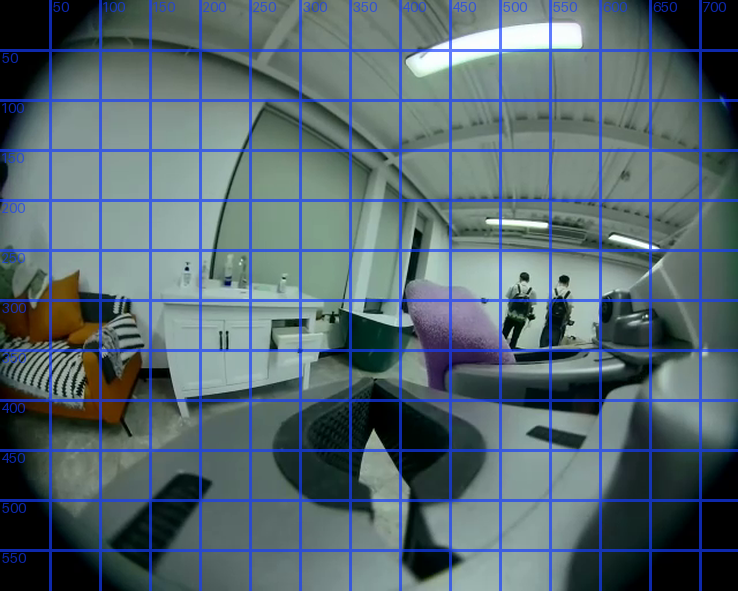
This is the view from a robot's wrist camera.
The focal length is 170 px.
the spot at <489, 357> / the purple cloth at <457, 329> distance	0.027 m
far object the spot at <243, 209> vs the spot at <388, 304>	the spot at <388, 304>
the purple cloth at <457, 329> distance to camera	0.101 m
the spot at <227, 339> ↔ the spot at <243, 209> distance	1.104 m
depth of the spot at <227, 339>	0.826 m
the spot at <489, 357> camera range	0.091 m
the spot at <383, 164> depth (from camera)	2.081 m
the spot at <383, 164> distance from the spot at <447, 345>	2.689 m
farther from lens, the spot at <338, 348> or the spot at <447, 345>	the spot at <338, 348>
